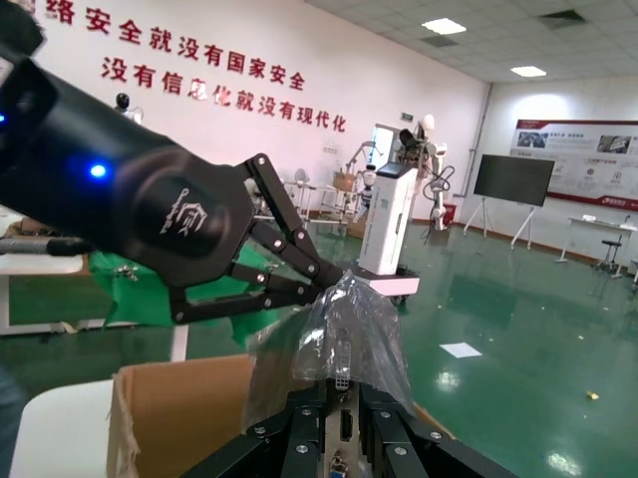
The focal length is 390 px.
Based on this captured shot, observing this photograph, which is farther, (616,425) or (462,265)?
(462,265)

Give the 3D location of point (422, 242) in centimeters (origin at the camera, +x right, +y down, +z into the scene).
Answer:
(158.9, 1.4, 615.2)

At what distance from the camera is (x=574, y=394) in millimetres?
2345

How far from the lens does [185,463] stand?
1.631 feet

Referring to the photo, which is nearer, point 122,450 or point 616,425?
point 122,450

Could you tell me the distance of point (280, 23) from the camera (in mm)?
5814

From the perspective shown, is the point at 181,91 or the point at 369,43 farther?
the point at 369,43

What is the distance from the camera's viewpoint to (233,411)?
0.51m

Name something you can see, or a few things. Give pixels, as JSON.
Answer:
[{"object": "bag", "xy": [344, 333]}]

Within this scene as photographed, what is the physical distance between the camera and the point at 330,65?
6300 millimetres

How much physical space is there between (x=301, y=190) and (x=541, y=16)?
395.5cm

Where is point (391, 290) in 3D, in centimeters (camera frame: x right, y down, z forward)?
(58.6, 40.7, 327.3)

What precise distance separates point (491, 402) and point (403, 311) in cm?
118.4

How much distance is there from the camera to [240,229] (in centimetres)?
23.5

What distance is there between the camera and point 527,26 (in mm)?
5243

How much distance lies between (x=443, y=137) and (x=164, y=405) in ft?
25.64

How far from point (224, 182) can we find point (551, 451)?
7.172 feet

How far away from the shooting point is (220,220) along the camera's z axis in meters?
0.23
